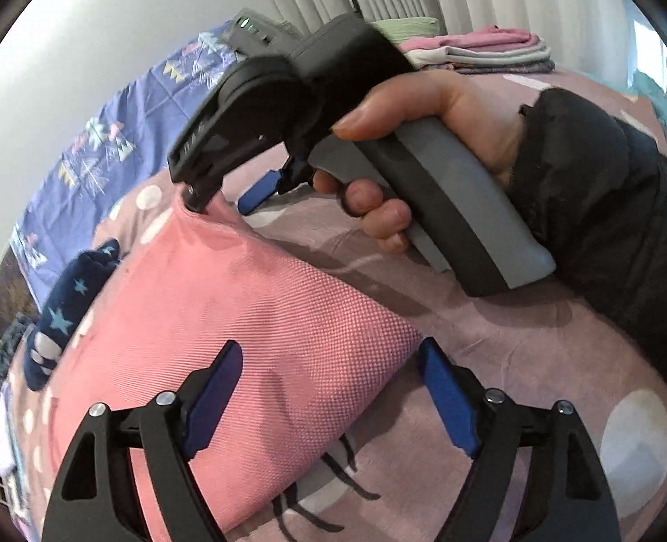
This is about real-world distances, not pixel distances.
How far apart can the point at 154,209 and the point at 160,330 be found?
1.463 feet

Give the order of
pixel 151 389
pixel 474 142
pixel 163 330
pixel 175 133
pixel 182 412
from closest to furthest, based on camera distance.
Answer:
pixel 182 412 → pixel 474 142 → pixel 151 389 → pixel 163 330 → pixel 175 133

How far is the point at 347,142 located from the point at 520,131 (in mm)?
75

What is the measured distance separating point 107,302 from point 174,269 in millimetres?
156

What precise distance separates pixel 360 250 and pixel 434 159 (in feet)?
0.225

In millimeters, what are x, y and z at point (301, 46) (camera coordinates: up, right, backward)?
(91, -13, -81)

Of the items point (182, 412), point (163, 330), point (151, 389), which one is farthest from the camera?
point (163, 330)

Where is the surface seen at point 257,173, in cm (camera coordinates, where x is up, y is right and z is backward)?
(9.8, -7.6, -25.3)

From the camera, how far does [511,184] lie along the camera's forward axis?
0.083 metres

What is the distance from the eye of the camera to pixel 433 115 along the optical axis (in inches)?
3.57

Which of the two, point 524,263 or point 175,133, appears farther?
point 175,133

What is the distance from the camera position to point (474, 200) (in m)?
0.088

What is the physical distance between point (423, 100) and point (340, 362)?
110 millimetres

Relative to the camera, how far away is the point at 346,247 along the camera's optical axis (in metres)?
0.153

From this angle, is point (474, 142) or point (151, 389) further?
point (151, 389)

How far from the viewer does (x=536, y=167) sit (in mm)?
73

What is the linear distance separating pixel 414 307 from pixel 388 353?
0.029 meters

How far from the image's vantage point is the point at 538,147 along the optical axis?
7.1 cm

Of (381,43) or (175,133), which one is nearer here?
(381,43)

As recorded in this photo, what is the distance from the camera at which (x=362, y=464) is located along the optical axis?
93 mm

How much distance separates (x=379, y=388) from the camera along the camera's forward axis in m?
0.106

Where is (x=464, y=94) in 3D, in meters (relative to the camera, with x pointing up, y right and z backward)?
(0.071, 0.052, -0.082)

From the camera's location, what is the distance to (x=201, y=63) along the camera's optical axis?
753mm
